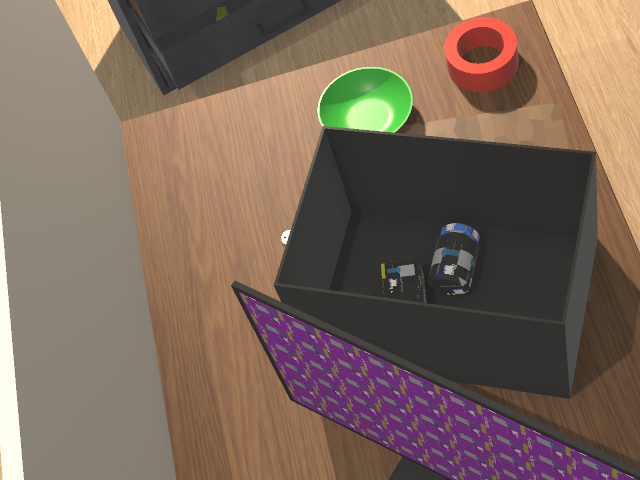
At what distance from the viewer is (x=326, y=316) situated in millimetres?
1693

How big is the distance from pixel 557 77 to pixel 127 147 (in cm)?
71.7

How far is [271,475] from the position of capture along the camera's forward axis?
5.745 feet

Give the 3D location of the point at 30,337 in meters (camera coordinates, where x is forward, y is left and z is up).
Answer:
(1.293, 0.297, -0.100)

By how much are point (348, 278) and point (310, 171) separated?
0.223m

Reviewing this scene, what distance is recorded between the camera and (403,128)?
2018mm

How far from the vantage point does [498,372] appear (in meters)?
1.708

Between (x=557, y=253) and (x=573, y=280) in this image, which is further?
(x=557, y=253)

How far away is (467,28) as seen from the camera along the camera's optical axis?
2.038m

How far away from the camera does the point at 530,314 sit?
5.902 feet

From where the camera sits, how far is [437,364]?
1736 mm

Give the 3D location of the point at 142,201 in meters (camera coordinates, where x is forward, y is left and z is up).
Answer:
(2.045, 0.288, 0.063)

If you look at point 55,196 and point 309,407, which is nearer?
point 55,196

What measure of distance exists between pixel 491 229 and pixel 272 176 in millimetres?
369

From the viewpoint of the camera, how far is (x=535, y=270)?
1834mm

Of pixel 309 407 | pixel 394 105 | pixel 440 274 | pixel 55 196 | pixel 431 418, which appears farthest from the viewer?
pixel 394 105

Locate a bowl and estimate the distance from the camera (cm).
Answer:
(366,100), 205.7 cm

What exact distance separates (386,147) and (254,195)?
31.3cm
